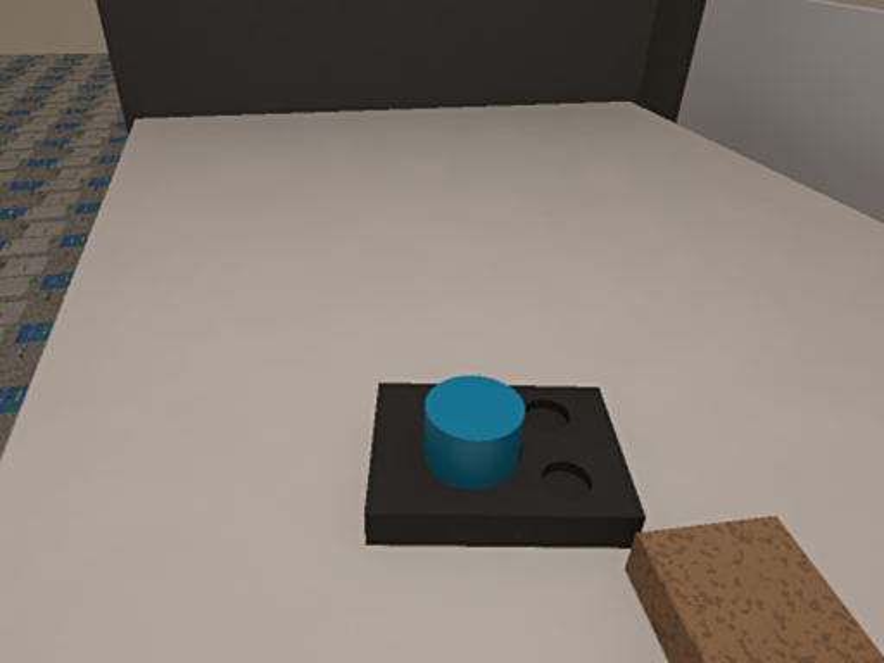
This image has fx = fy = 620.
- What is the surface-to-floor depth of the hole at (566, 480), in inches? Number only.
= 0.2
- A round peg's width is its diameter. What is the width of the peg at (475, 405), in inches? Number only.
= 1.5
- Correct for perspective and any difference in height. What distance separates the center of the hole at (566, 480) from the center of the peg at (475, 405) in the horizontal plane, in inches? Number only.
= 1.5
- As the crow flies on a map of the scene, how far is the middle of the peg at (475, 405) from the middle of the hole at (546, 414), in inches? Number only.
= 1.7
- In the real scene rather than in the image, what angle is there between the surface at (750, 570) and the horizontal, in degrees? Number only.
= 0
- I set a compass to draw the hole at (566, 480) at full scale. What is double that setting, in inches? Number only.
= 0.8
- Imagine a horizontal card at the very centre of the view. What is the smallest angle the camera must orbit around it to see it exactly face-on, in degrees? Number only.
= 56
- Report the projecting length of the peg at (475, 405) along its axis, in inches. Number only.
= 1.0
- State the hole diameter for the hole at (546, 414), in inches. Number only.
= 0.8
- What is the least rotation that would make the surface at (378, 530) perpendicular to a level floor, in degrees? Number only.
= 0
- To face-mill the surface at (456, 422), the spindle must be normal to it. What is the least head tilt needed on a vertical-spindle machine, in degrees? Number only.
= 0
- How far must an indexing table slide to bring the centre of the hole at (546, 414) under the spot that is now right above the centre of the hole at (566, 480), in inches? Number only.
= 1.5
